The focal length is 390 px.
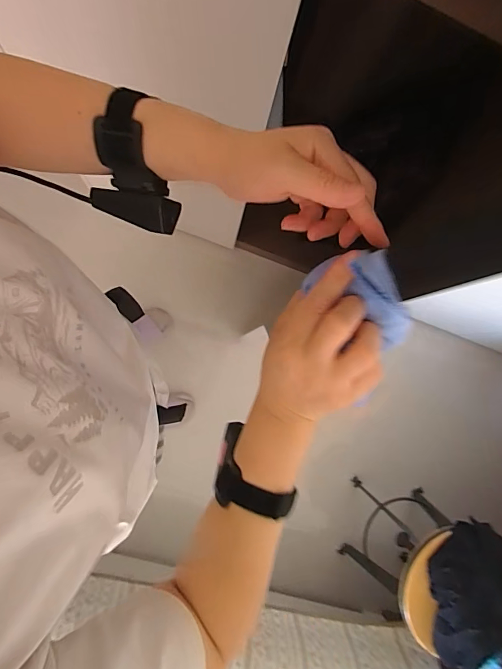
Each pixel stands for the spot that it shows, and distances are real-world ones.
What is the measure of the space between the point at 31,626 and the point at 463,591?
93.4cm

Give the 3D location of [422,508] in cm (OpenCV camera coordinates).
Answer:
(51.1, 51.0, 109.7)

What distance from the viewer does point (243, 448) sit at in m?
0.336

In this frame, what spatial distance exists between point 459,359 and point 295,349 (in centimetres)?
144.9

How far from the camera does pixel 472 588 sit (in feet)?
2.630

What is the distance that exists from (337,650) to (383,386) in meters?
0.942

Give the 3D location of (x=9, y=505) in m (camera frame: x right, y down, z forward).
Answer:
(-0.111, 0.080, 0.189)

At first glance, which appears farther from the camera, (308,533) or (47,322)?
(308,533)

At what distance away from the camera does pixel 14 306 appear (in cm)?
24.5

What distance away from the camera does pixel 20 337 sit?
24.3cm

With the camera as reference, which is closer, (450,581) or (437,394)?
(450,581)

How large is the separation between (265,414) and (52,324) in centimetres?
17.5

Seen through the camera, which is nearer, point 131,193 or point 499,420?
point 131,193

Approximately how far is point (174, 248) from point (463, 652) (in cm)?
126.0

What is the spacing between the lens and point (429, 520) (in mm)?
1063

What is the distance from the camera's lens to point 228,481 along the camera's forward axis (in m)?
0.335

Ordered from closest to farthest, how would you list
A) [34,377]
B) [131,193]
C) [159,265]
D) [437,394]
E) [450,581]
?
[34,377] < [131,193] < [450,581] < [159,265] < [437,394]

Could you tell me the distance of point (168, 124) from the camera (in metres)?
0.284

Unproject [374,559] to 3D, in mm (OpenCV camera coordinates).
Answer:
(384, 682, 1144)

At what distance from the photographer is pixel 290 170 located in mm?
248

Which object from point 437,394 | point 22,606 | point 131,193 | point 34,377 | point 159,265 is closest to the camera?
point 22,606

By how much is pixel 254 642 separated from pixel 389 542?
49.7 cm

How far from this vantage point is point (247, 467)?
32.9cm
